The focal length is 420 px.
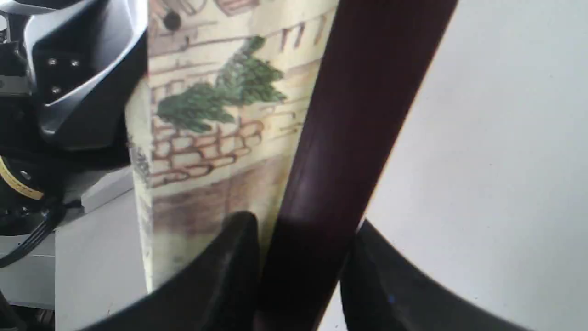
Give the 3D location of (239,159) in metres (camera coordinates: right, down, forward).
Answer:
(-0.015, 0.005, 0.106)

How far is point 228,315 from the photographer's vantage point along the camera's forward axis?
0.076 metres

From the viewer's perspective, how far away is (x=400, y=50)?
0.082 meters

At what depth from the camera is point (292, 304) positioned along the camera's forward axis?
0.345 feet

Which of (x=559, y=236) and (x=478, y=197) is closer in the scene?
(x=559, y=236)

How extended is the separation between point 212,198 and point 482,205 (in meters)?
0.195

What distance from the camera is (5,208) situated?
0.211m

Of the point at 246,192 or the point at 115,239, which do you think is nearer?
the point at 246,192

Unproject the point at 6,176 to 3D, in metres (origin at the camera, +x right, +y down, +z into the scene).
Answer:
(-0.137, 0.017, 0.198)

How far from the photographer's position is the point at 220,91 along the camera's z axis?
0.098 m

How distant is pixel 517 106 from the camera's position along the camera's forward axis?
0.265 m

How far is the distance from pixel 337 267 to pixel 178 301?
0.042 metres

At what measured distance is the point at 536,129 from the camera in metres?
0.250

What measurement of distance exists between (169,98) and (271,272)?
50mm

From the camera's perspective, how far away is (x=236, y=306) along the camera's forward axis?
0.086m

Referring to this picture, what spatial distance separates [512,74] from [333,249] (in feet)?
0.764

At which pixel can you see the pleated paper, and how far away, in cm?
(215, 115), 10.1 cm

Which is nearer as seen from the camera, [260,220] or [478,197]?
[260,220]
